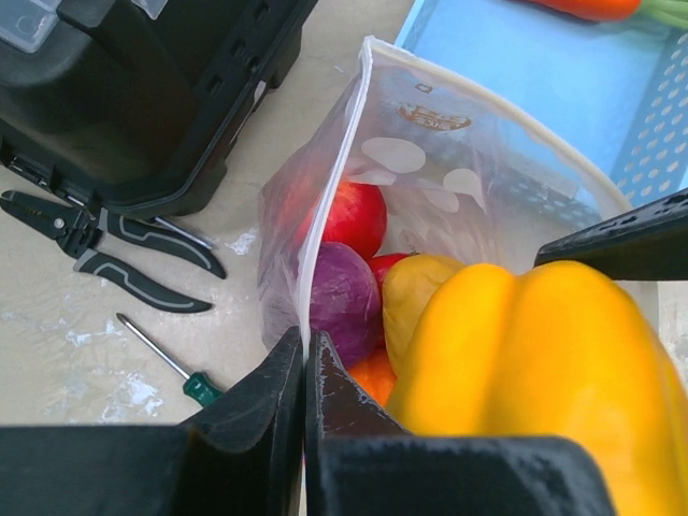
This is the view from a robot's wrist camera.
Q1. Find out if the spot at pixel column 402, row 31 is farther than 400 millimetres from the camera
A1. no

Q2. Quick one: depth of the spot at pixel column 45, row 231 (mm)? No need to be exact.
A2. 336 millimetres

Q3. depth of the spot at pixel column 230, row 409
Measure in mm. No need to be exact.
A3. 82 millimetres

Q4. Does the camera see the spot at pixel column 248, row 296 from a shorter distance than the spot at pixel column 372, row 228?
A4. no

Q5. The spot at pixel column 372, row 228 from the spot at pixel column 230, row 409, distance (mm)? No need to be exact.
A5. 226 millimetres

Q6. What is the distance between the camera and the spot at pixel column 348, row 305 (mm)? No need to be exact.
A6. 245 millimetres

